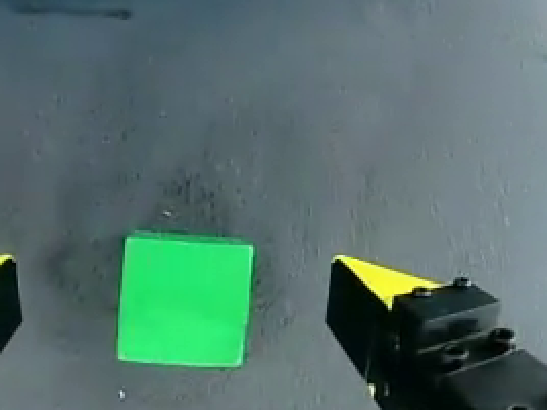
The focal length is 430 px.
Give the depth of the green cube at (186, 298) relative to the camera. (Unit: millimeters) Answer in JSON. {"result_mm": 91}
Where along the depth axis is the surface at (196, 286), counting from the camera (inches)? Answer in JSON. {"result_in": 3.6}
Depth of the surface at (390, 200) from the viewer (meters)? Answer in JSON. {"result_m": 0.133}
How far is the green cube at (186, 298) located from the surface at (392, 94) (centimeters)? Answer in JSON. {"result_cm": 9.0}
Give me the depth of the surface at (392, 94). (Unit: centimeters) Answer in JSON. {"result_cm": 13.4}
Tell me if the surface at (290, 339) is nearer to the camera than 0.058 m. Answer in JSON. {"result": false}
